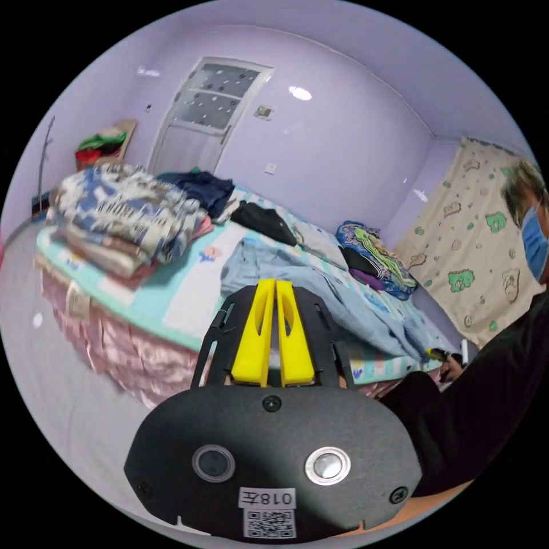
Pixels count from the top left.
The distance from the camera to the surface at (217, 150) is 128 cm.
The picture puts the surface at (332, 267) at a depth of 88 cm.
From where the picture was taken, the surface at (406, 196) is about 152 cm away.
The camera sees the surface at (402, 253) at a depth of 142 cm.
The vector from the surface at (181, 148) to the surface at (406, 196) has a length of 279 cm.
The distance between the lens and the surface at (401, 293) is 120 cm.
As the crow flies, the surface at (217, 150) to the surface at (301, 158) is 88 cm.
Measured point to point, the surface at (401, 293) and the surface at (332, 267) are 90 cm apart.
